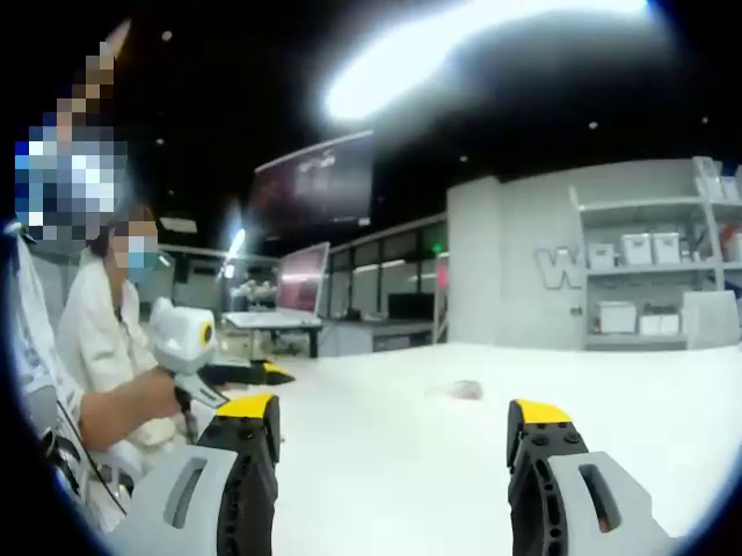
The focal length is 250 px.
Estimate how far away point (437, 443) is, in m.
0.291
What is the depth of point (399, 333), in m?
2.560
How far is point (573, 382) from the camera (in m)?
0.451
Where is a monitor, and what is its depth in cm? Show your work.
Location: (303, 266)
Endpoints: (295, 309), (305, 249)
Span in pixels = sqrt((305 - 295)^2 + (309 - 249)^2) = 61 px
Actual span: about 21.4 cm
Depth = focal length * actual span / span in pixels = 250 * 21.4 / 61 = 87.7 cm
